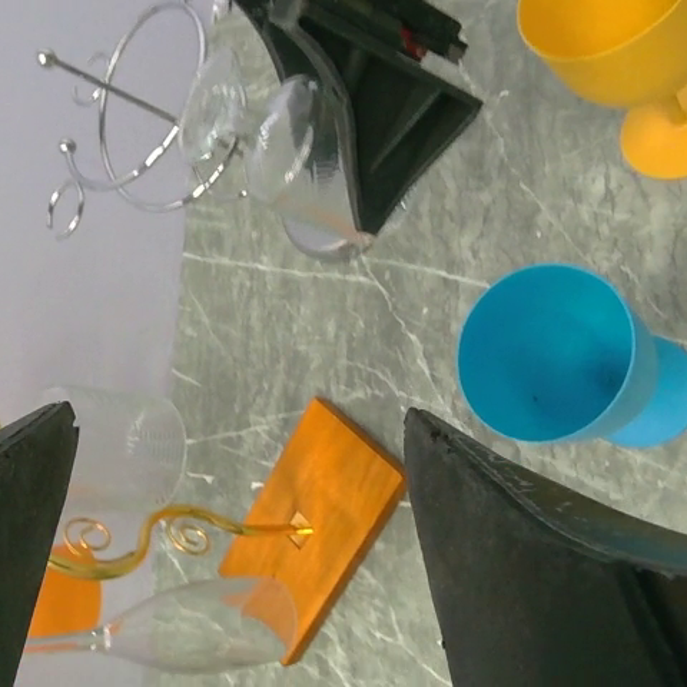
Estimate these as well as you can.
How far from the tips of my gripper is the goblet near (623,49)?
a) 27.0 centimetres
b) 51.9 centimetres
a
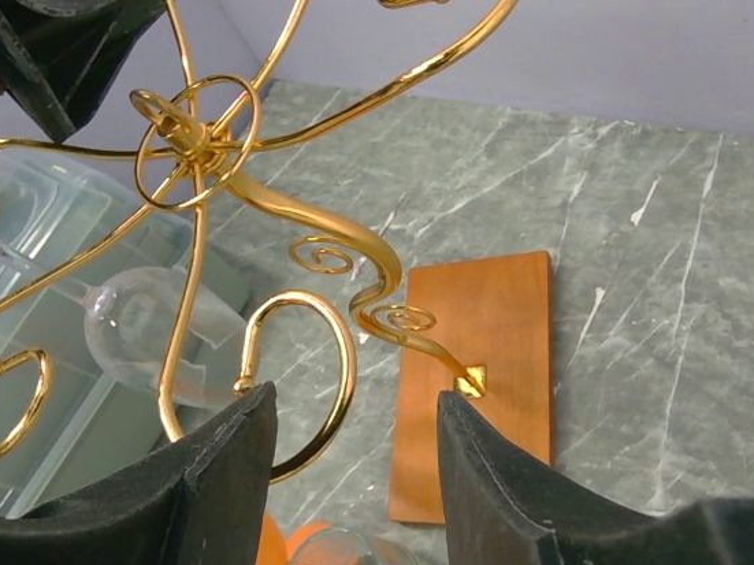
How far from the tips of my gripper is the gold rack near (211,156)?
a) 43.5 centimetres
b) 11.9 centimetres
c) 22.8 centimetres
b
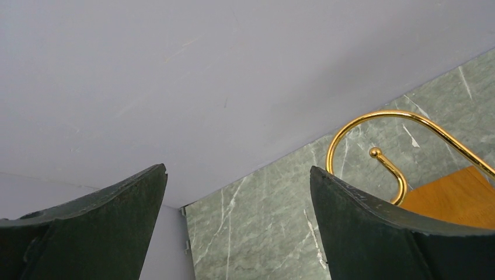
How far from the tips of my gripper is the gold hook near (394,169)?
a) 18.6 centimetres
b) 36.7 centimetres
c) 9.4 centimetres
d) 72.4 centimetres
b
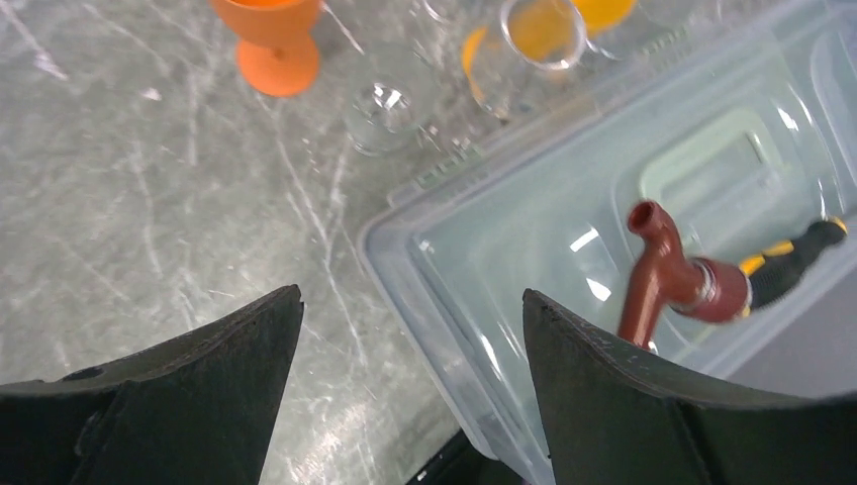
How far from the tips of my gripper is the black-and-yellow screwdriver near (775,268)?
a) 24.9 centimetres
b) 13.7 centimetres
a
